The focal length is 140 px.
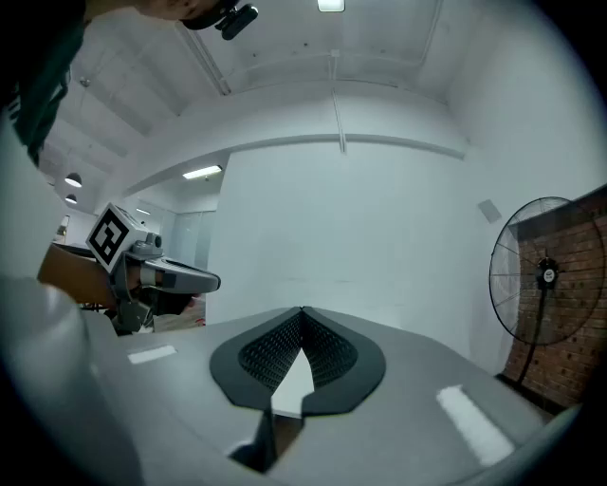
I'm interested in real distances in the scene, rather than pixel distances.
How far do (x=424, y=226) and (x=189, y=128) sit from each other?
2943 mm

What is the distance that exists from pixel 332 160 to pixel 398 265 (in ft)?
2.85

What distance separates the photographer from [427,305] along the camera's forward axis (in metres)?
0.72

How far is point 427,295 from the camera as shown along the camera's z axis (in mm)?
731

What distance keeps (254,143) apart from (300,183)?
60.9cm

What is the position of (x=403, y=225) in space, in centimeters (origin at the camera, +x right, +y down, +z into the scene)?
(65.7, -9.8, 83.9)

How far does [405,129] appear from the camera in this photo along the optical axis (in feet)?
2.97

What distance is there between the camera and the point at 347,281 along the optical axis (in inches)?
32.54

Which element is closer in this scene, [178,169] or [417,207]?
[417,207]

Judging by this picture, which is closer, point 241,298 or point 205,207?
point 241,298

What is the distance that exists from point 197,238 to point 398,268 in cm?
376.3

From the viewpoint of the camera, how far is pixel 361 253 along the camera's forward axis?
0.84 metres

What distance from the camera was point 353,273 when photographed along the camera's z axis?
83.0 centimetres

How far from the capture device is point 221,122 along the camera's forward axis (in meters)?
1.25

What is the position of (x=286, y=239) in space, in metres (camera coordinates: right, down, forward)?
(-0.114, -0.003, 0.923)

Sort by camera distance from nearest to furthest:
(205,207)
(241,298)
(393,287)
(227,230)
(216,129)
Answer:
(393,287) → (241,298) → (227,230) → (216,129) → (205,207)

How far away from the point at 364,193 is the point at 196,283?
101.0 centimetres

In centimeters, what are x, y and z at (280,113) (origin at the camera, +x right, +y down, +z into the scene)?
(-23.5, -123.4, 111.8)

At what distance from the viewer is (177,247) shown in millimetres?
2996

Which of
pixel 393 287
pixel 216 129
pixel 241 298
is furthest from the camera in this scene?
pixel 216 129

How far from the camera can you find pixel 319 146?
103.5cm

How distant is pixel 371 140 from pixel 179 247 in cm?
435.2
